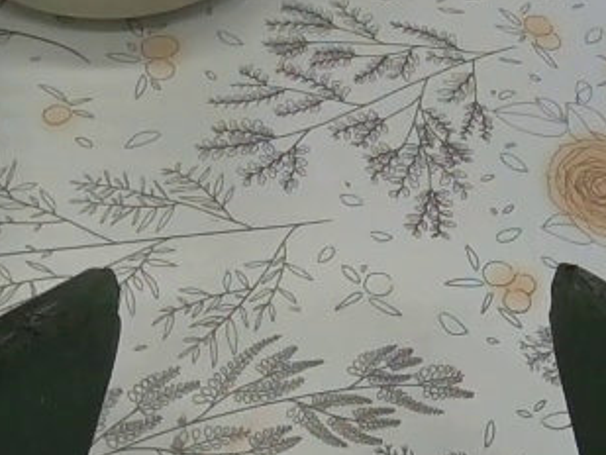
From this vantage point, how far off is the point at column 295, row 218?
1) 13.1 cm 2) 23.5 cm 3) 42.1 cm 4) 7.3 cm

2)

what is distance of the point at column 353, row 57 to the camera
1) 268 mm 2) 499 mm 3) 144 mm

1)

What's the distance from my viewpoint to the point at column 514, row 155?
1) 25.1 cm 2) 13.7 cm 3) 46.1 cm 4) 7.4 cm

1)

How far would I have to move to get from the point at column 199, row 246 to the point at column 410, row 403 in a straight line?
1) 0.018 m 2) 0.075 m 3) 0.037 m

2)

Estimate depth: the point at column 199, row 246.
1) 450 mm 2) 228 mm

2)

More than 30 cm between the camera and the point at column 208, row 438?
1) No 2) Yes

1)

